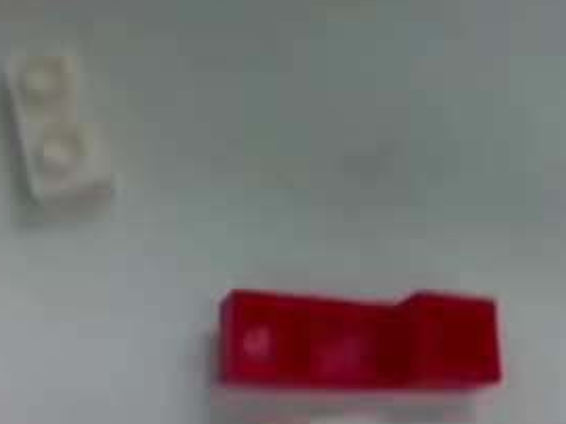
Input: Give a pixel on a long red block, and its distance along the optical axis in inches. Answer 'n/a' if you can't see it.
Output: (358, 341), 9 inches
Input: Depth estimate for pixel (300, 186), please.
Output: 10 inches.
Input: how far apart pixel (444, 173) and pixel (279, 366)
Output: 2 inches.
